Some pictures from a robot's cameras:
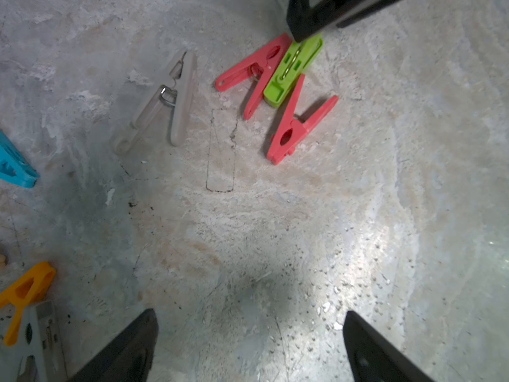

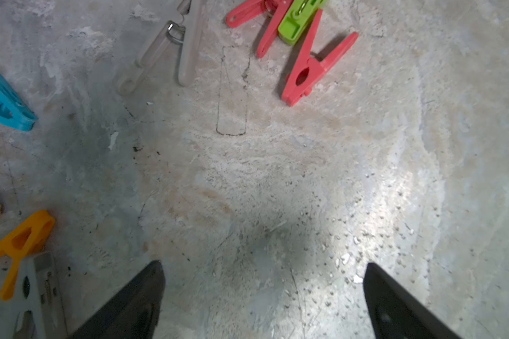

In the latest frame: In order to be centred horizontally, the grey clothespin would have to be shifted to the right.
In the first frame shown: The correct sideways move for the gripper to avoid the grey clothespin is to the right.
